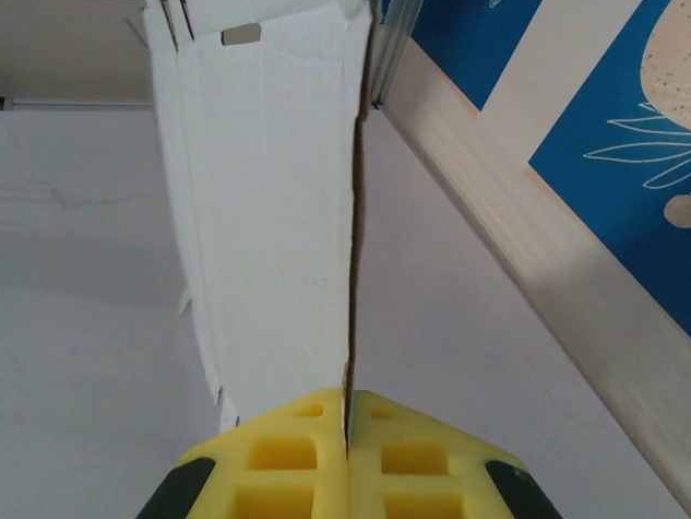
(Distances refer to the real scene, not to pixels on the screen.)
Kindly provide the distance between the point at (379, 448) and the point at (153, 221).
52.6 cm
which one is more distant the point at (379, 448) or the point at (654, 461)
the point at (654, 461)
Are the camera and the point at (516, 443) separated by more than 34 cm?
yes
distance from camera to the point at (108, 233)?
50.0 cm
